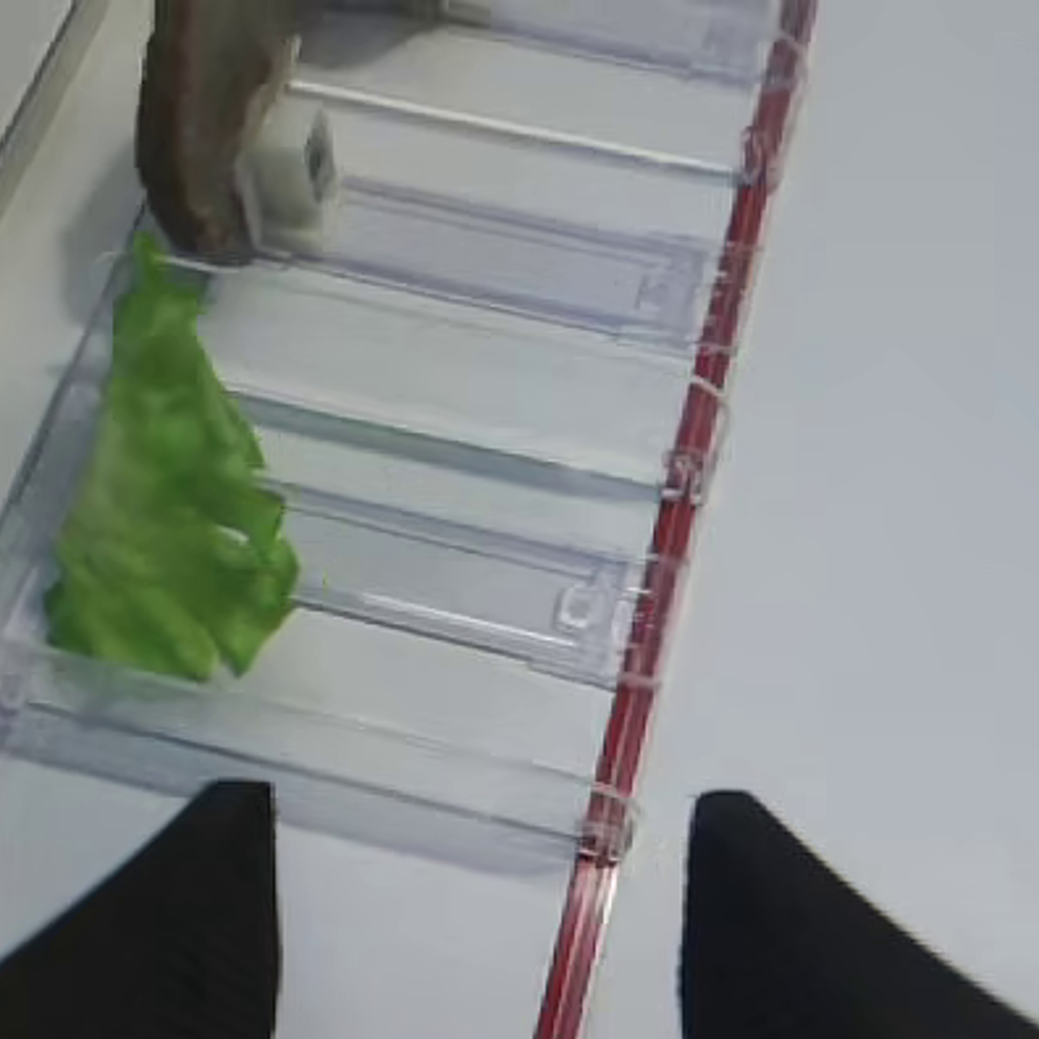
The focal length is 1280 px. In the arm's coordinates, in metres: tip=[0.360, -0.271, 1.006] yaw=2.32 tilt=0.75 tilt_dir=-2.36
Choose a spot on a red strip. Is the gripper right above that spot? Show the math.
Red strip: pixel (662, 602)
Where the gripper would land: (514, 997)
Gap right in the picture ≈ 0.041 m
Gap up in the picture ≈ 0.106 m
Picture right, in the arm's axes = (cos(yaw), sin(yaw)) = (cos(2.32), sin(2.32)) = (-0.681, 0.732)
Picture up, in the arm's axes = (-sin(yaw), cos(yaw)) = (-0.732, -0.681)
Move = gap right × picture right + gap up × picture up = 0.041 × (-0.681, 0.732) + 0.106 × (-0.732, -0.681) = (-0.106, -0.042) m
Target = tip + move = (0.360, -0.271) + (-0.106, -0.042) = (0.254, -0.313) m
Distance to move = √((-0.106)² + (-0.042)²) = 0.114 m
Lined up (within 0.02 m)? 0.114 ≥ 0.02, so no
